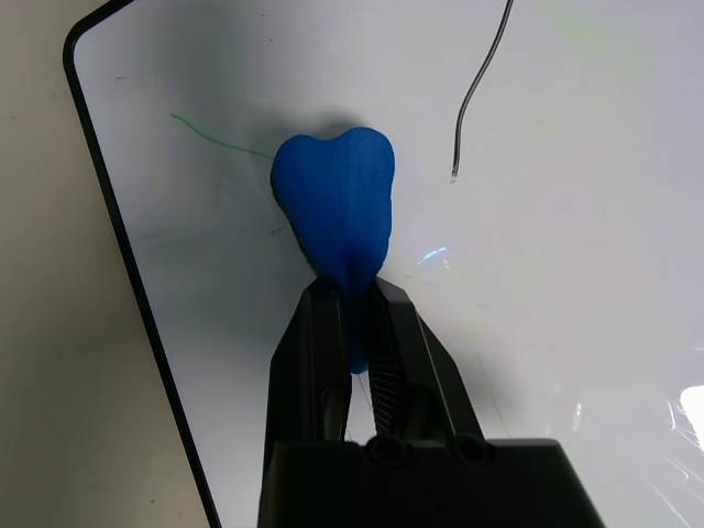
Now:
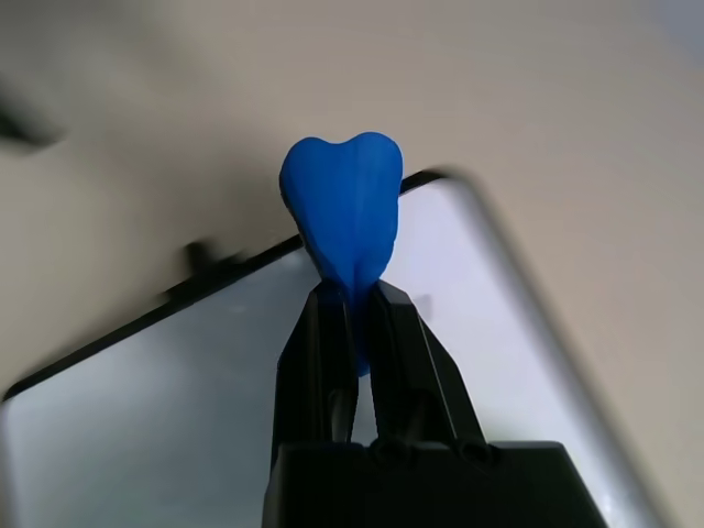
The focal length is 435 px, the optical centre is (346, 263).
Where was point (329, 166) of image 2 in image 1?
moved
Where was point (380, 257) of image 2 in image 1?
moved
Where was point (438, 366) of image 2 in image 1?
on the gripper
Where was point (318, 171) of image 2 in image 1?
moved
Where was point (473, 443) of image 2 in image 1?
on the gripper
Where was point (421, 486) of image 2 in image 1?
on the gripper
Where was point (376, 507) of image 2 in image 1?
on the gripper
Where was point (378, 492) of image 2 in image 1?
on the gripper
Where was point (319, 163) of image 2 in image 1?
moved
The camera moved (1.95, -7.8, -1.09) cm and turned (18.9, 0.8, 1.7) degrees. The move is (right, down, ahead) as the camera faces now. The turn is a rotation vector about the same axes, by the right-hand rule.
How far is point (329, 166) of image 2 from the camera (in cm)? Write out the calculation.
Same point in image 1: it moved, so can't triangulate
Depth ≈ 13.4 cm
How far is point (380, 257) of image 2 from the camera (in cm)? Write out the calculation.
Same point in image 1: it moved, so can't triangulate
Depth ≈ 13.5 cm
